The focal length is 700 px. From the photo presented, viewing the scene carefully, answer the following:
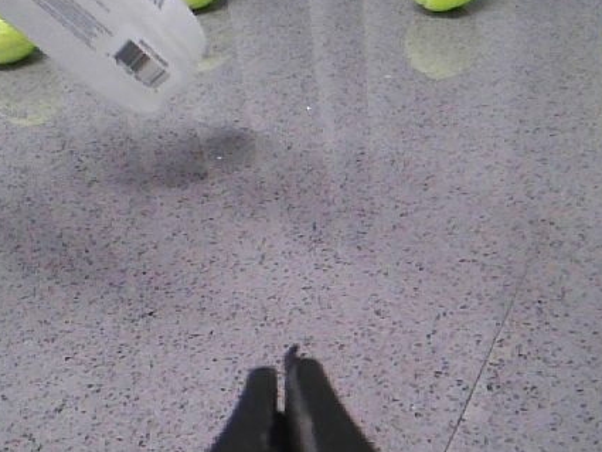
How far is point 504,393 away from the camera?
30.6 centimetres

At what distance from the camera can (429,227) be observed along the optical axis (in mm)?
397

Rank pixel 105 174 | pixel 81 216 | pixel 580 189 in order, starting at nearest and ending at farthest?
pixel 580 189 < pixel 81 216 < pixel 105 174

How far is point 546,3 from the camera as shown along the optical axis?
617 mm

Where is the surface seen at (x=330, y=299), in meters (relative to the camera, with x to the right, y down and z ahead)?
(0.015, 0.038, 0.359)

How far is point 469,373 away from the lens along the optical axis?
1.035 ft

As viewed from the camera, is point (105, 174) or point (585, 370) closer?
point (585, 370)

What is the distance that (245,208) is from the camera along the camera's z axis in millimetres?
426

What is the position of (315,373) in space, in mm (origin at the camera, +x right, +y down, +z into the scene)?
(2, 23, 110)

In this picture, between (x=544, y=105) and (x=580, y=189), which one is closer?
(x=580, y=189)

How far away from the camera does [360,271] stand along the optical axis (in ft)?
1.226

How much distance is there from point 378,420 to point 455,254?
0.114m

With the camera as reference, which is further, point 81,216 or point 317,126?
point 317,126

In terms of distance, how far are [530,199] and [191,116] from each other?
25.3cm

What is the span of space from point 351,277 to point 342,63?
25.5 cm

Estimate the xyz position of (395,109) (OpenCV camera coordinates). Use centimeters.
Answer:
(6.8, -8.3, 50.2)

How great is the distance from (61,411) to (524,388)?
20.7 cm

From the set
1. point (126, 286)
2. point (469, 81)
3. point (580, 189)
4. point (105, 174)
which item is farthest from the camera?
point (469, 81)

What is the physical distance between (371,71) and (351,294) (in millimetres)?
250

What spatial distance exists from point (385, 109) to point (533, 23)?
17.8cm

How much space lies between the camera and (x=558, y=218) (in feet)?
1.287

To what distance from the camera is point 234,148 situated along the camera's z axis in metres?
0.484

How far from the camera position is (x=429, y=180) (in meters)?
0.432
